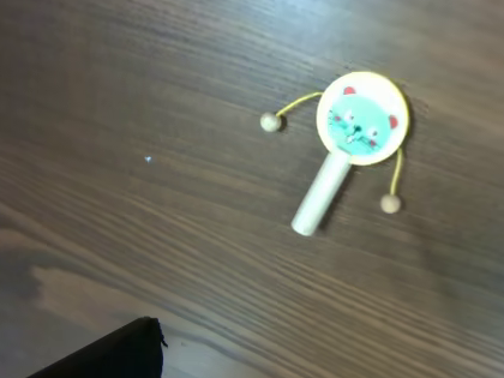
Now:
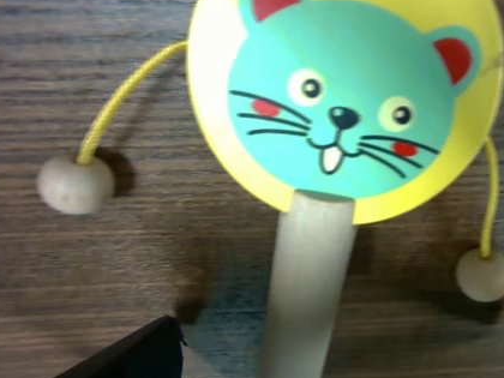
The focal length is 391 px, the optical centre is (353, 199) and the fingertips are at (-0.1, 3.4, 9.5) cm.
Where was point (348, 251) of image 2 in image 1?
[346, 172]
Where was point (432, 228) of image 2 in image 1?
[377, 181]
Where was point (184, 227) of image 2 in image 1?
[293, 149]
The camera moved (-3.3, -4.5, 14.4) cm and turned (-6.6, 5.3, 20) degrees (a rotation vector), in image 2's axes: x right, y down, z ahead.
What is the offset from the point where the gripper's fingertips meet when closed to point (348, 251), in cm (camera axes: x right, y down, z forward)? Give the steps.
In image 1: (346, 172)
Lens distortion: small
With the camera's turn undone = (346, 172) rotated by (6.6, -5.3, -20) degrees = (293, 137)
Disparity in y = 137 - 251 = -114 px
Pixels from centre = 137 - 199 = -62 px
Depth = (focal length · move down - pixels from centre · move ahead) / disparity = (391 · (-4.5) - (-62) · 14.4) / (-114) = (-1759.5 - (-892.8)) / (-114) = -866.7 / (-114) = 7.6 cm
Right of the camera = (x - centre x) · depth / focal length = (348 - 353) · 7.6 / 391 = -0.1 cm
Down from the camera = (y - centre y) · depth / focal length = (251 - 199) · 7.6 / 391 = 1.0 cm
From the fingertips = (right, down, depth) - fingertips = (-0.1, 1.0, 7.6) - (-0.1, 3.4, 9.5) = (0.0, -2.4, -1.9) cm
Would the fingertips close on that exact spot? no
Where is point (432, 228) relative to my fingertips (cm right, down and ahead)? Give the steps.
In image 1: (377, 181)
Lens distortion: small
With the camera's turn undone = (377, 181) rotated by (6.6, -5.3, -20) degrees = (326, 135)
Disparity in x = 326 - 432 = -106 px
Pixels from centre = 326 - 353 = -27 px
Depth = (focal length · move right - pixels from centre · move ahead) / disparity = (391 · (-3.3) - (-27) · 14.4) / (-106) = (-1290.3 - (-388.8)) / (-106) = -901.5 / (-106) = 8.5 cm
Right of the camera = (x - centre x) · depth / focal length = (432 - 353) · 8.5 / 391 = 1.7 cm
Down from the camera = (y - centre y) · depth / focal length = (228 - 199) · 8.5 / 391 = 0.6 cm
From the fingertips = (right, down, depth) - fingertips = (1.7, 0.6, 8.5) - (-0.1, 3.4, 9.5) = (1.8, -2.8, -1.0) cm
Would the fingertips close on that exact spot? no
